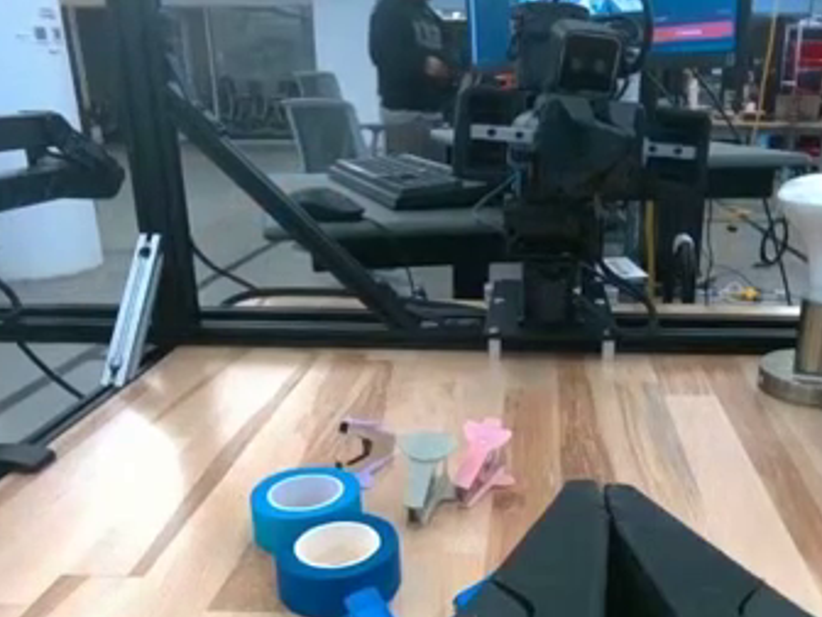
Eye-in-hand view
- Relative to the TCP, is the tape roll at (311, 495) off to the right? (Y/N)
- N
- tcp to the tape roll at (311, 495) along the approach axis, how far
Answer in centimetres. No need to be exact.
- Roughly 32 centimetres
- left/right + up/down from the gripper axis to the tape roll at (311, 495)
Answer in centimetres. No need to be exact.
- Left 14 centimetres, then down 17 centimetres
